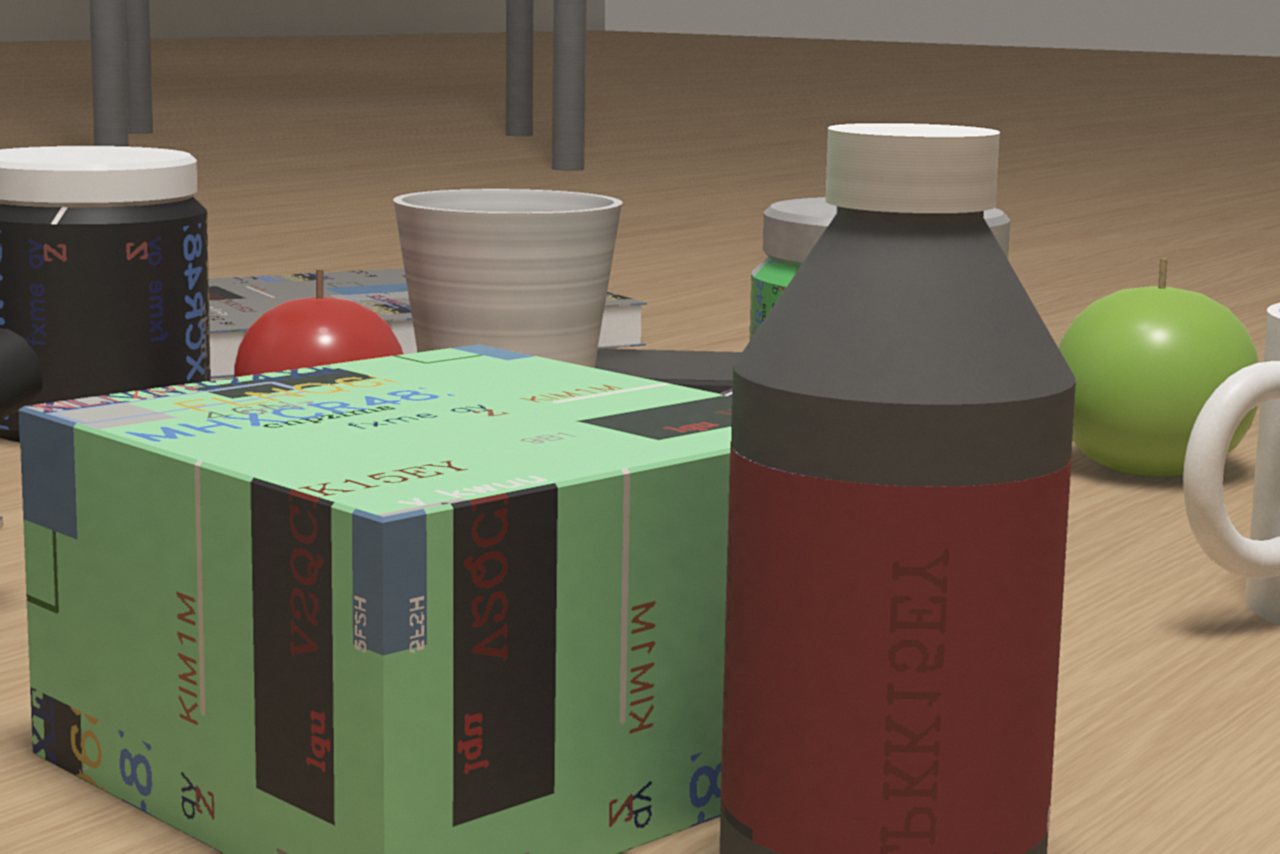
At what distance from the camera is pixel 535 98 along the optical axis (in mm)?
2866

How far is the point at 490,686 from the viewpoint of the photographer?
0.392 metres

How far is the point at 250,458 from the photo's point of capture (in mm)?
411

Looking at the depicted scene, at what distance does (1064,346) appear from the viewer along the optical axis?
747mm

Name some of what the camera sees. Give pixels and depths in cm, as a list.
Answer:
- cup [508,269]: 77.1 cm
- bottle [897,525]: 36.7 cm

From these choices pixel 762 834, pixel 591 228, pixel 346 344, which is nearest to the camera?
pixel 762 834

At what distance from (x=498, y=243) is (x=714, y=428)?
1.100 feet

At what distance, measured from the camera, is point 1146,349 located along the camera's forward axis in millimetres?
721

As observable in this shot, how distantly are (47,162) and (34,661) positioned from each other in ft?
1.082

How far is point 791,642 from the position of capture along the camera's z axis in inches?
14.92

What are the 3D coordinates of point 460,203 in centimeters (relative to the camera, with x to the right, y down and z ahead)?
(-6.9, -8.6, 83.8)

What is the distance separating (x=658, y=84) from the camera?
3.275m

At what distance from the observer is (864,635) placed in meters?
0.372

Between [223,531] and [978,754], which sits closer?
[978,754]

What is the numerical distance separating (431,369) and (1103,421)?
0.304 meters

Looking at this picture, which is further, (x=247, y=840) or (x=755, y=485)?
(x=247, y=840)

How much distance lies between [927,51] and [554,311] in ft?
13.969

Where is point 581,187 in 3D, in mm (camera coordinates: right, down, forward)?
(-46, -188, 1713)
